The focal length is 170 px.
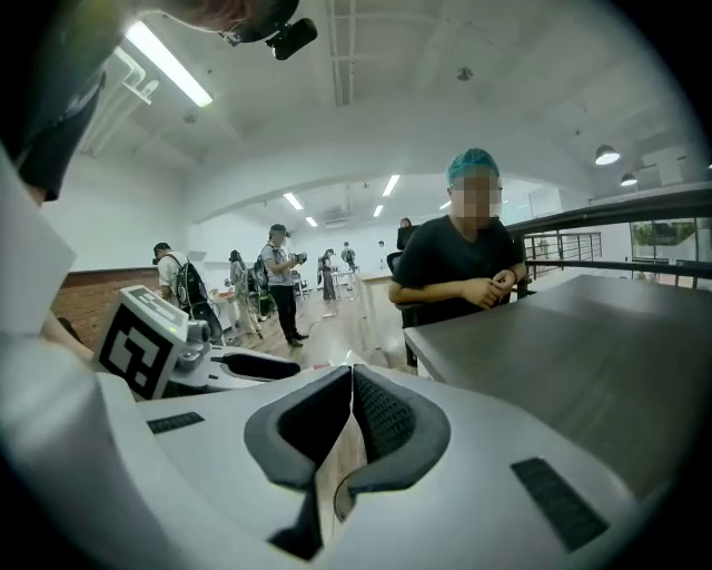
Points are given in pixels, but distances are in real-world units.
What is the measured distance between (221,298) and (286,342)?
4.886 feet

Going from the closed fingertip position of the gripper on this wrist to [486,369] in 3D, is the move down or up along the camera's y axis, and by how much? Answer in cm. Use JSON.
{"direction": "down", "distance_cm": 6.3}

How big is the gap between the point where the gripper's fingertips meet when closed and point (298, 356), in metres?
1.95

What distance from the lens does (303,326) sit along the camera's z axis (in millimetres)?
2818

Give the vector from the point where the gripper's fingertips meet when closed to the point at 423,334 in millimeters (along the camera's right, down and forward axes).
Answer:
(149, 52, 207)

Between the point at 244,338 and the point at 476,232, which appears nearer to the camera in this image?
the point at 476,232

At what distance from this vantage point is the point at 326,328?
254.3 cm

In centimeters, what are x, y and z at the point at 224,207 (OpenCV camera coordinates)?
(-192.5, -112.1, 205.7)

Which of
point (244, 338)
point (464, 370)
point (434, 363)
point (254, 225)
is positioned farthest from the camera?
point (254, 225)

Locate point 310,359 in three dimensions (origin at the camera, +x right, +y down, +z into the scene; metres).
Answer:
(-0.440, 0.826, 1.686)

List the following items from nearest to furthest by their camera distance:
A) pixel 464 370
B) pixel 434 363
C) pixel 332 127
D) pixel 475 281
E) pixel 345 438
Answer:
pixel 464 370 → pixel 434 363 → pixel 475 281 → pixel 345 438 → pixel 332 127

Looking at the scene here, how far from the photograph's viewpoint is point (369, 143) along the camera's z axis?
2.00 m

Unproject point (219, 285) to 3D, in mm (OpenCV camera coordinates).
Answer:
(-2665, 72, 2887)

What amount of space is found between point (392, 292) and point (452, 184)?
0.47m

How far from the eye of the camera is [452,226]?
0.56m

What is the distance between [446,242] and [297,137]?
2.64 meters

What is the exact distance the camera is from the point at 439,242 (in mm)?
561

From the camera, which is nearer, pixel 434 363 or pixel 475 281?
pixel 434 363

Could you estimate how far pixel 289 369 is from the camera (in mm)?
195

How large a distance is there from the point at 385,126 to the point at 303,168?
1379 millimetres

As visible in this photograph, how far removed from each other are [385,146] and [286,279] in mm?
2357

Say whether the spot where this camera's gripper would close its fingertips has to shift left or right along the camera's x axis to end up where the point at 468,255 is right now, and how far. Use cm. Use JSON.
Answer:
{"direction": "right", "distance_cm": 43.2}

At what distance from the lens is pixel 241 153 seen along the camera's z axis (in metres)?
1.92

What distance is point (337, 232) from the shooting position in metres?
5.21

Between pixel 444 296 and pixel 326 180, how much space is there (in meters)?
2.26

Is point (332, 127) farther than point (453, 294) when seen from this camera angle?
Yes

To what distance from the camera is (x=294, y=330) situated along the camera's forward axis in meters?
2.30
